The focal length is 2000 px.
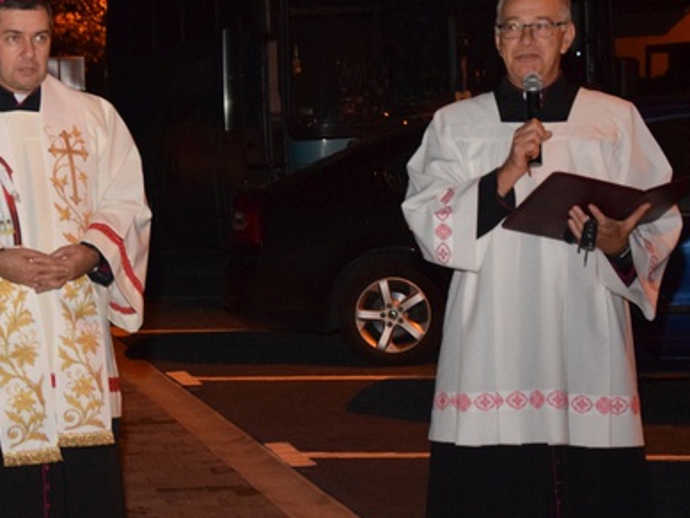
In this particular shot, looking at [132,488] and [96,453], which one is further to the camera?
[132,488]

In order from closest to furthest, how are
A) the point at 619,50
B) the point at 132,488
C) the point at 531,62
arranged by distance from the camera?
the point at 531,62
the point at 132,488
the point at 619,50

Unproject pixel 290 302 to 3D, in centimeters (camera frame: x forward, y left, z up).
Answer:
(1267, 35, -27)

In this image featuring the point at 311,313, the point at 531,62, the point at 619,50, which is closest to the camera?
the point at 531,62

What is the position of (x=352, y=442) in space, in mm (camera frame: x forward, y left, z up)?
(10065, -36, -923)

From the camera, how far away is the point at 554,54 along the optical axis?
5.33 m

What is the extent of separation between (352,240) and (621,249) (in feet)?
24.0

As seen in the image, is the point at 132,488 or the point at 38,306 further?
the point at 132,488

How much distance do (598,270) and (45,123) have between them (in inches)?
62.8

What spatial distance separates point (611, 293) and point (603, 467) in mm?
474

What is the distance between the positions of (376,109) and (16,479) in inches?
416

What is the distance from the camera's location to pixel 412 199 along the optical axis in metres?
5.54

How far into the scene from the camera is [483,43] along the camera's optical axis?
1595 centimetres

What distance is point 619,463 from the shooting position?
5.48m

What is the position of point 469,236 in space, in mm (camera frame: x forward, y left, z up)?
(5361, -330, 59)

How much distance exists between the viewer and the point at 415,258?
1254cm

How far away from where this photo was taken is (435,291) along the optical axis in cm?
1269

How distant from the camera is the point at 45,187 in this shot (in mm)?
5642

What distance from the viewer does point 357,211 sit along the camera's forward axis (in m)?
12.6

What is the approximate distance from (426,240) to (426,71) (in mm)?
10644

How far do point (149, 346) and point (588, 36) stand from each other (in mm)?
4386

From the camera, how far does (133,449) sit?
9713 millimetres

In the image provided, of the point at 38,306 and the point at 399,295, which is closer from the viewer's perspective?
the point at 38,306
